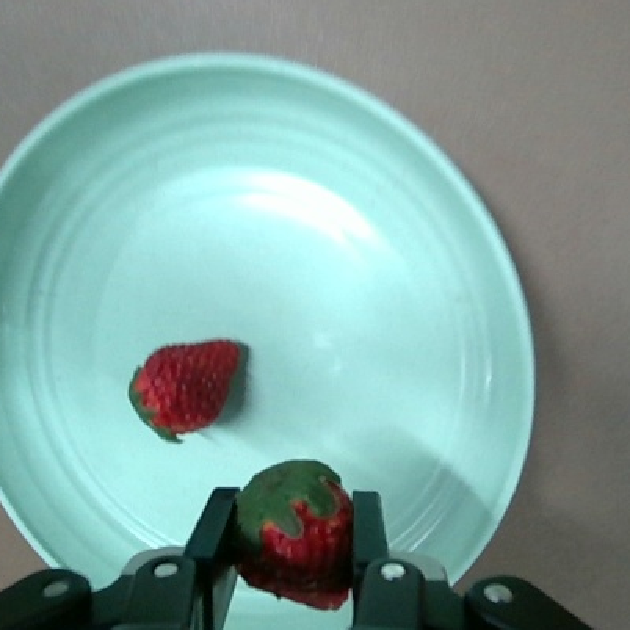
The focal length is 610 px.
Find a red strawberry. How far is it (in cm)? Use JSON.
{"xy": [293, 508], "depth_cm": 13.5}
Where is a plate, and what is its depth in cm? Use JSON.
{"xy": [210, 195], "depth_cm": 20.6}
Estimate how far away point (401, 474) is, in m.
0.20
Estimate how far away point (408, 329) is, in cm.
19.9
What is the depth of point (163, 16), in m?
0.21
